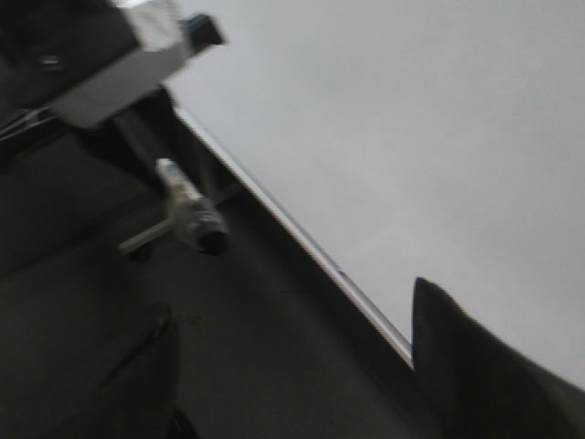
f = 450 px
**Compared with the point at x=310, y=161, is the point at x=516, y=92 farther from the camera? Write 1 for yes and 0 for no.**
0

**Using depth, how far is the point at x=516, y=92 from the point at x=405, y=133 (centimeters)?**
9.5 centimetres

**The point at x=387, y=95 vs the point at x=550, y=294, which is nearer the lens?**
the point at x=550, y=294

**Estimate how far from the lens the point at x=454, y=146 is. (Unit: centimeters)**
37.7 centimetres

